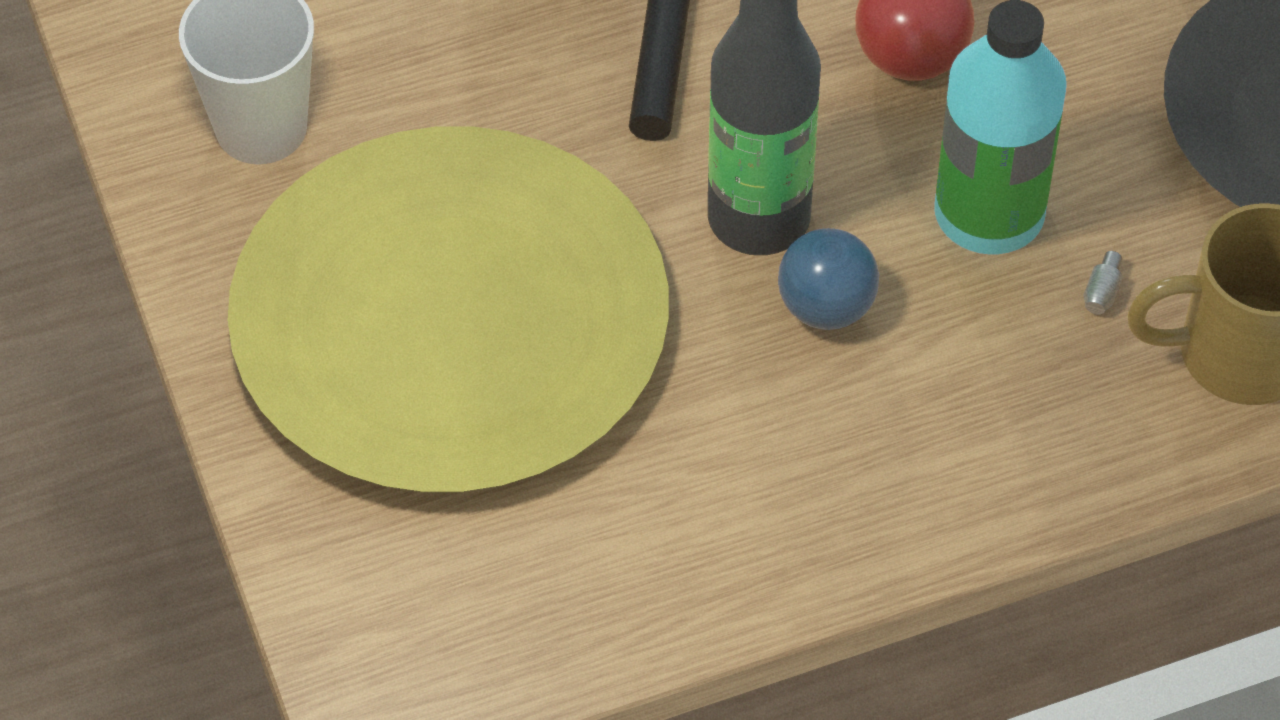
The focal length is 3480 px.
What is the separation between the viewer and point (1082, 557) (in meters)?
1.891

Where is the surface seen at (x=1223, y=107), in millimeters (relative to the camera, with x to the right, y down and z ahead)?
(343, -148, 2047)

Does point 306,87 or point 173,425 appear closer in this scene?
point 306,87

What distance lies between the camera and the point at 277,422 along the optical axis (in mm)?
1911

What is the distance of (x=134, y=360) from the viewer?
9.150 feet

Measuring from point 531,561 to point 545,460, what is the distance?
0.056 meters

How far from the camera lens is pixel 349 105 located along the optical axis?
2.057m

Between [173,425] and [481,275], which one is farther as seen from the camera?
[173,425]

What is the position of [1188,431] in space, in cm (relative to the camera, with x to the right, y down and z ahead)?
(30.4, 4.0, 193.2)

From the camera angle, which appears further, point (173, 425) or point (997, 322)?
point (173, 425)

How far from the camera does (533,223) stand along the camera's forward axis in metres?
2.001

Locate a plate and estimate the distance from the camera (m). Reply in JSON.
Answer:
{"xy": [448, 309], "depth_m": 1.972}

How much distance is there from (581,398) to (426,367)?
0.091 meters

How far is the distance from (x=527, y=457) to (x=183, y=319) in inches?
8.77

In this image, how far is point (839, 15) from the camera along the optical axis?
2093 millimetres

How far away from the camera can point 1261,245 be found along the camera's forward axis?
6.349ft

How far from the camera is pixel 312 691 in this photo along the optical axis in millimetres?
1844

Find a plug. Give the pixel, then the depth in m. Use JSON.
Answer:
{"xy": [1103, 283], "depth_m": 1.965}

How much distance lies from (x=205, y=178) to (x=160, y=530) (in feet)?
2.381
